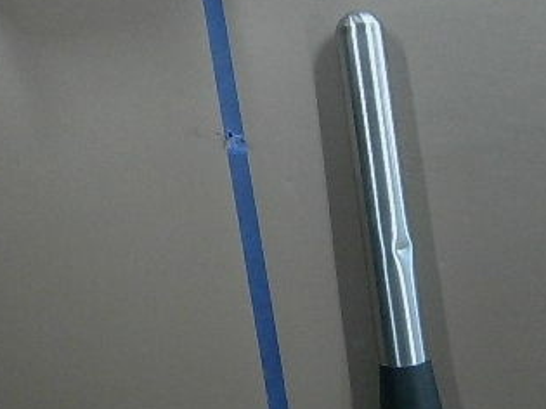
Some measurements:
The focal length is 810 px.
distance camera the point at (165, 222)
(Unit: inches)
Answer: 16.0
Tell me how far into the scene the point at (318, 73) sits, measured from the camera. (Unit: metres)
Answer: 0.407
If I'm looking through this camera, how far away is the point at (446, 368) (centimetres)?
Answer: 41.5
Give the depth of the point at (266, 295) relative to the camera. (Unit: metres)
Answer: 0.409
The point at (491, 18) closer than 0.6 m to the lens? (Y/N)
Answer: Y.
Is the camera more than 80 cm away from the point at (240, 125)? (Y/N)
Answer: N.
